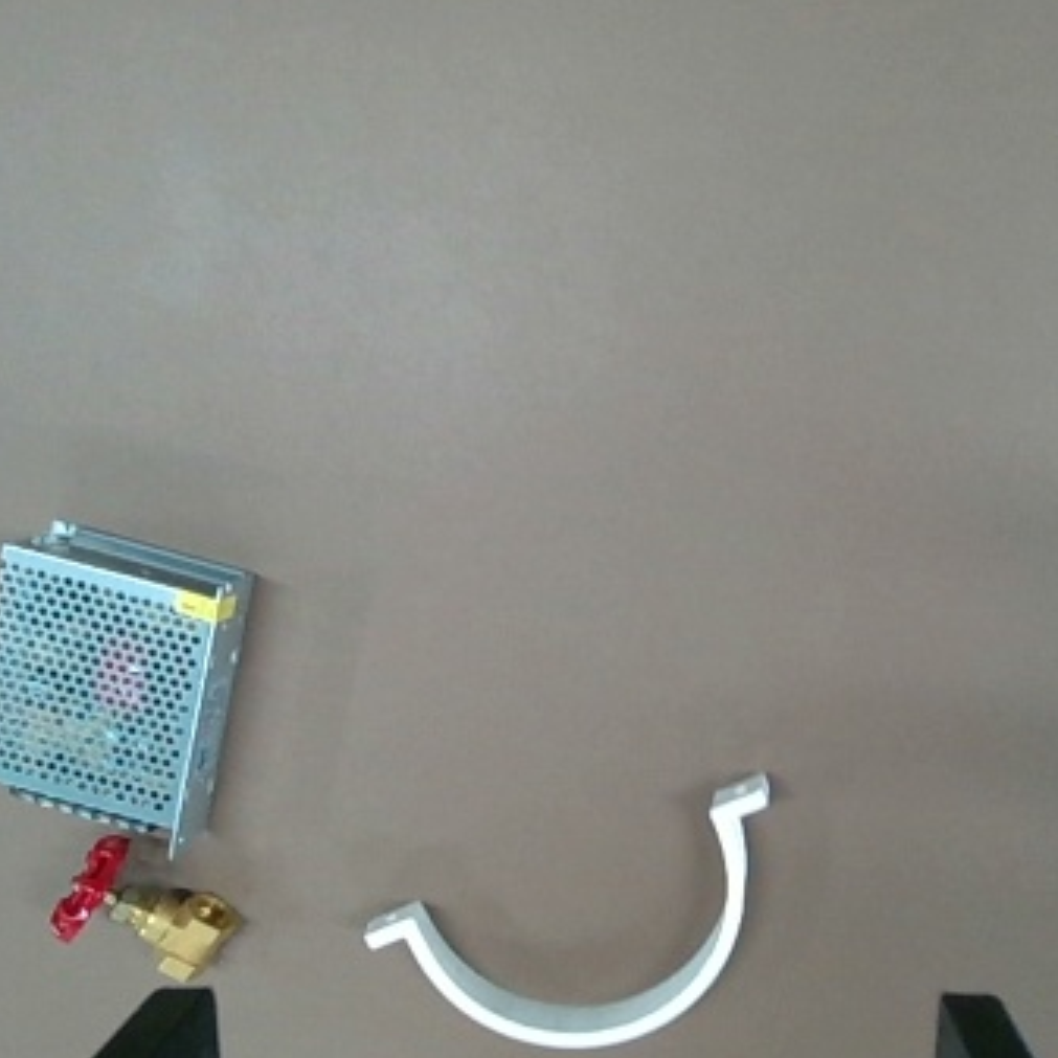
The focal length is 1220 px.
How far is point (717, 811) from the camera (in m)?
0.533
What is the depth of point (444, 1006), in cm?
58.8
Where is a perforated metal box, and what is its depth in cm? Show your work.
Position in the image: (117, 632)
Opposite edges: (79, 815), (132, 541)
Span in the image = √((132 - 79)² + (815 - 541)²) = 279 px
Actual span ≈ 12.6 cm
Distance = focal length · actual span / span in the image = 1220 · 12.6 / 279 = 55.1 cm
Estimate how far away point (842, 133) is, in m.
0.504
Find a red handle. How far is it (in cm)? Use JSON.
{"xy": [95, 883], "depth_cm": 54.5}
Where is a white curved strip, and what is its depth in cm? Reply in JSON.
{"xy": [522, 1018], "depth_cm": 56.9}
